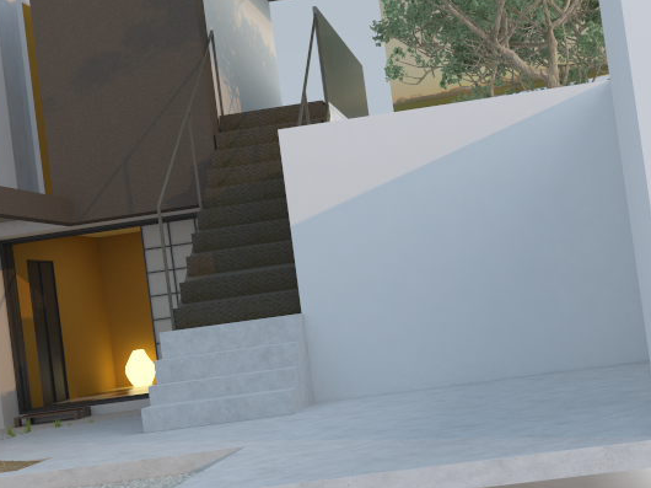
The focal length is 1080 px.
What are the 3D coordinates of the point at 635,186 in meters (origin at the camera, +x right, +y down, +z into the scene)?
(1.45, -0.27, 4.95)

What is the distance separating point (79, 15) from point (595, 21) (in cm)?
841

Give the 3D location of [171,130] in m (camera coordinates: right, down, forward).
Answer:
(-1.57, -1.16, 11.37)

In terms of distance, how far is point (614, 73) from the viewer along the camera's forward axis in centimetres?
521

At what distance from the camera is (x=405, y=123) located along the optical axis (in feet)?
28.7

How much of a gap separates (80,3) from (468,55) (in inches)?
280

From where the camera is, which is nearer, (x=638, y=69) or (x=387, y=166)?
(x=638, y=69)

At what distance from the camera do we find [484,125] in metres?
8.64

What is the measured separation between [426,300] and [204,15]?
15.2 feet

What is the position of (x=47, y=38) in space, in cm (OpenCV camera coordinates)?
(-287, -213, 1166)

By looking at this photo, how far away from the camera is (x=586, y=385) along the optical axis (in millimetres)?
7089

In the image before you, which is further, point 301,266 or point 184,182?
point 184,182

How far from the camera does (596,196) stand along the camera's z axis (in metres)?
8.45

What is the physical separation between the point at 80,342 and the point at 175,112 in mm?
4087

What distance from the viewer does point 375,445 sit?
560 cm

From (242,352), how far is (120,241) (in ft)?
22.7

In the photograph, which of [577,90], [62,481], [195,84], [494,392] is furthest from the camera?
[195,84]

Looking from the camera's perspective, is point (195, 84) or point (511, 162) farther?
point (195, 84)

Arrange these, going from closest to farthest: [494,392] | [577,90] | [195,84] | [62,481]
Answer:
1. [62,481]
2. [494,392]
3. [577,90]
4. [195,84]

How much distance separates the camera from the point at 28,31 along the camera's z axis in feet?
45.9

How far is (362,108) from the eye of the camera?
46.5ft

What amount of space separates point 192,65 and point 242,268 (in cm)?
271

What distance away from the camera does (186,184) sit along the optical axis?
37.2 ft
